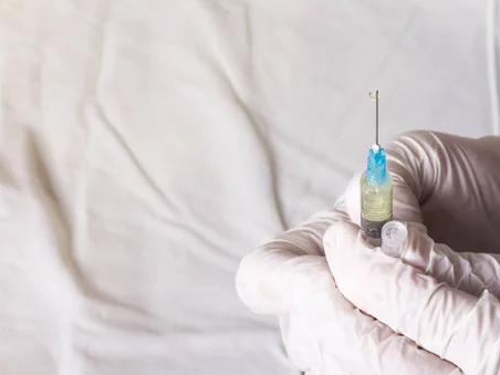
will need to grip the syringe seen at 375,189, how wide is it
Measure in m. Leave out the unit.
0.010
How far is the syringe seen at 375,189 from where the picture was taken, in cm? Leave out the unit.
31.2
